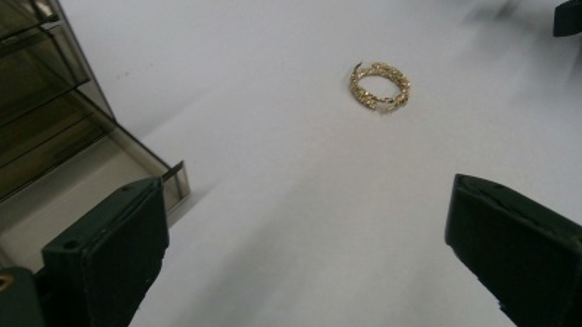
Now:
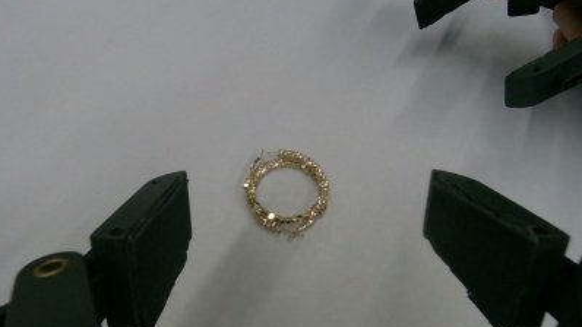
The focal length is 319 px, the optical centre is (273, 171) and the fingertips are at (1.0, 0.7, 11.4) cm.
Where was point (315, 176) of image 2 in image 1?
[399, 81]
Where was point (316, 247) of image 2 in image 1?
[401, 121]
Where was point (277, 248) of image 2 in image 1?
[372, 119]
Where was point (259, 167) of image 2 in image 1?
[359, 71]
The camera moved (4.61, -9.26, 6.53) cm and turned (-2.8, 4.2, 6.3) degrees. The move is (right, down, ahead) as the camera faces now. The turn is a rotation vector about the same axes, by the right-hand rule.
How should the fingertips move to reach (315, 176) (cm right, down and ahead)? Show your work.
Same point in image 1: (399, 81)
Lens distortion: small
Without the rotation = (399, 81) rotated by (2.8, -4.2, -6.3) degrees = (363, 54)
Disparity in y = 54 - 176 = -122 px
Pixels from centre = 54 - 171 = -117 px
Depth = (focal length * move down - pixels from centre * move ahead) / disparity = (319 * (-9.26) - (-117) * 6.53) / (-122) = (-2953.94 - (-764.01)) / (-122) = -2189.93 / (-122) = 18.0 cm
Right of the camera = (x - centre x) * depth / focal length = (315 - 273) * 18.0 / 319 = 2.4 cm
Down from the camera = (y - centre y) * depth / focal length = (176 - 171) * 18.0 / 319 = 0.3 cm
From the fingertips = (right, down, depth) - fingertips = (2.4, 0.3, 18.0) - (1.0, 0.7, 11.4) = (1.4, -0.4, 6.6) cm
Between the fingers? no
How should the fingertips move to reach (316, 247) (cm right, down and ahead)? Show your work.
Same point in image 1: (401, 121)
Lens distortion: small
Without the rotation = (401, 121) rotated by (2.8, -4.2, -6.3) degrees = (369, 94)
Disparity in y = 94 - 247 = -153 px
Pixels from centre = 94 - 171 = -77 px
Depth = (focal length * move down - pixels from centre * move ahead) / disparity = (319 * (-9.26) - (-77) * 6.53) / (-153) = (-2953.94 - (-502.81)) / (-153) = -2451.13 / (-153) = 16.0 cm
Right of the camera = (x - centre x) * depth / focal length = (316 - 273) * 16.0 / 319 = 2.2 cm
Down from the camera = (y - centre y) * depth / focal length = (247 - 171) * 16.0 / 319 = 3.8 cm
From the fingertips = (right, down, depth) - fingertips = (2.2, 3.8, 16.0) - (1.0, 0.7, 11.4) = (1.2, 3.1, 4.6) cm
Between the fingers? no
